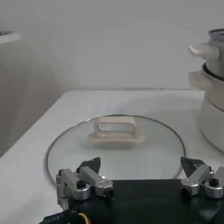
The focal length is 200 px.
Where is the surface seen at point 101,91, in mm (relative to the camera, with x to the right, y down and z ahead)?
(-37, -75, 746)

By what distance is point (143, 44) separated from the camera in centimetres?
67.4

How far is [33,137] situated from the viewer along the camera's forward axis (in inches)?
19.43

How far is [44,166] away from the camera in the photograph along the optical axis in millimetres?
396

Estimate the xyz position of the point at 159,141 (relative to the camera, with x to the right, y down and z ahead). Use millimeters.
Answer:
(107, 64, 438)

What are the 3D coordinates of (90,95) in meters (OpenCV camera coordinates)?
(-0.075, -0.059, 0.722)

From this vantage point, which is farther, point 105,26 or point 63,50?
point 63,50

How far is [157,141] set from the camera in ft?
1.424

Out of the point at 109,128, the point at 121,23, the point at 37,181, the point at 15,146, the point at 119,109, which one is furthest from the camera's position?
the point at 121,23

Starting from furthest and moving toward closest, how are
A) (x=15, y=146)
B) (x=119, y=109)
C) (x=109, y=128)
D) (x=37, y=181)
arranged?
(x=119, y=109)
(x=15, y=146)
(x=109, y=128)
(x=37, y=181)

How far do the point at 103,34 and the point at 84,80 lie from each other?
183mm

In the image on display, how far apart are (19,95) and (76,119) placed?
1.299 feet

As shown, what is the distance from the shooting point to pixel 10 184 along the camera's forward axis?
36.3 cm

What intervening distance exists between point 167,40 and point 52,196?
1.875ft

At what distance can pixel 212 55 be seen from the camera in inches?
13.31

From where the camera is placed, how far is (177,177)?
1.115 feet

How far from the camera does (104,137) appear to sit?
0.414 metres

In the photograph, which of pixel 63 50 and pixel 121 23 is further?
pixel 63 50

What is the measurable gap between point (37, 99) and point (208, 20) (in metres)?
0.689

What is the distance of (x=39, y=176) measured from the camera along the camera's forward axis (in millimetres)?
372

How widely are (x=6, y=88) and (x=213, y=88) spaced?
0.769m

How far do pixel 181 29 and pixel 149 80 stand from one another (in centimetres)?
20.1

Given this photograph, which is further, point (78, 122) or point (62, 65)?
point (62, 65)
